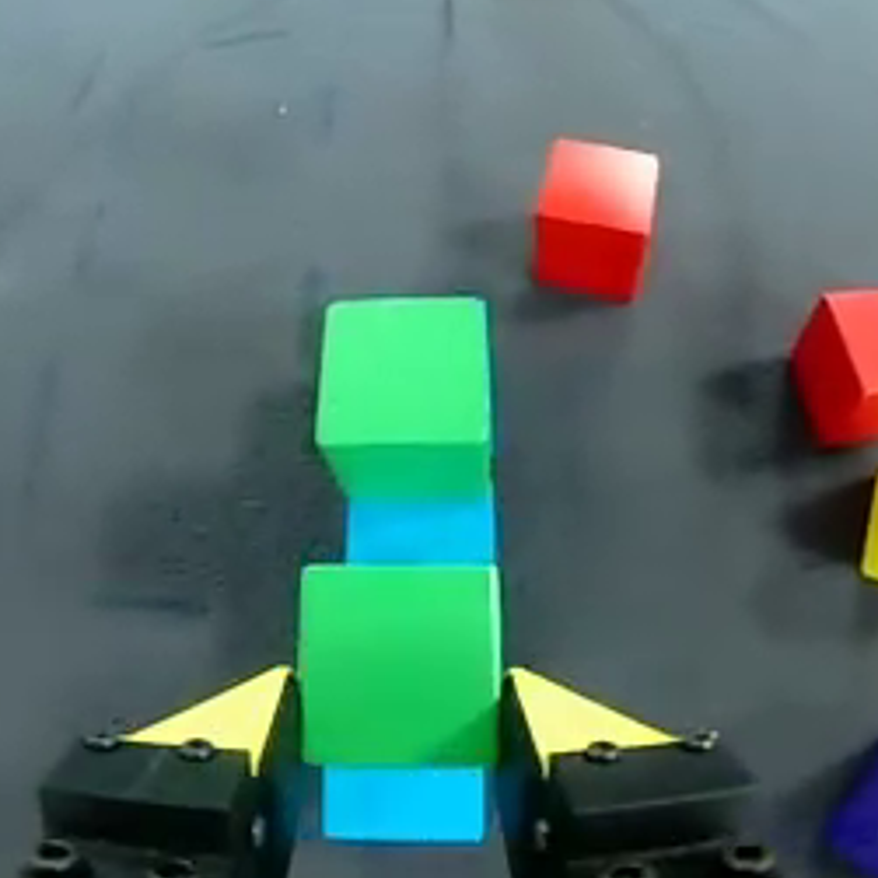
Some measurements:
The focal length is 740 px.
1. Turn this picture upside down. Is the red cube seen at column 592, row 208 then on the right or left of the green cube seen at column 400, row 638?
Left
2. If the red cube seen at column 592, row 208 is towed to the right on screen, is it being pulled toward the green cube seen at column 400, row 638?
No
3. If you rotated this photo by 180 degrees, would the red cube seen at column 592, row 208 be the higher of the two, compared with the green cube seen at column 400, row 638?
No
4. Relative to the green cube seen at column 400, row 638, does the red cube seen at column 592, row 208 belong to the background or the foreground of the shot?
The background
